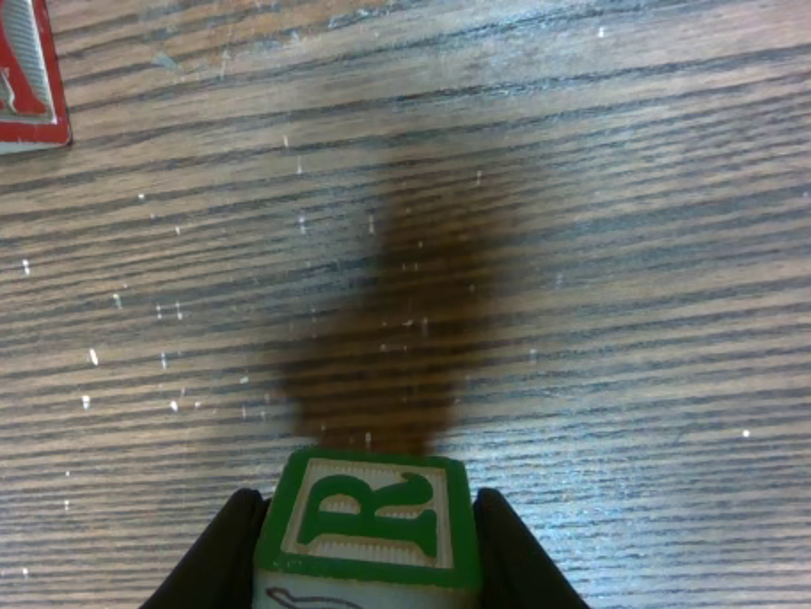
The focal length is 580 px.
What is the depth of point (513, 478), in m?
0.115
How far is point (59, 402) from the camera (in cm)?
12.5
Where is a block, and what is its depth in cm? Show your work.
Pixel: (368, 560)
Endpoints: (258, 544), (476, 544)
Span in the image = 476 - 258 = 218 px
Physical span ~ 2.9 cm
Distance from the camera = focal length * physical span / span in the image = 580 * 2.9 / 218 = 7.7 cm
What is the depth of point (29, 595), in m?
0.141
